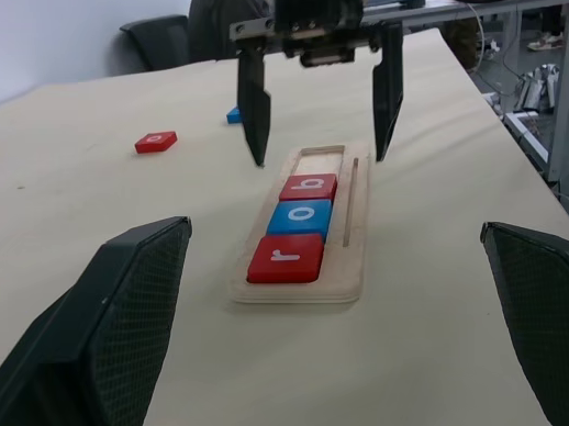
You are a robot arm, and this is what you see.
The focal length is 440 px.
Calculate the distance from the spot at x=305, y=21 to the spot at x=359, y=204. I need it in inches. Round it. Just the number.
4
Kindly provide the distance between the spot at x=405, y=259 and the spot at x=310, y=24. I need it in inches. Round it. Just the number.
5
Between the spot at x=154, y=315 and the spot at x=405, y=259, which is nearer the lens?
spot at x=154, y=315
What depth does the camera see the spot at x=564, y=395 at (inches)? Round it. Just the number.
3
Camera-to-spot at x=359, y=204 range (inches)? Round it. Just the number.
10
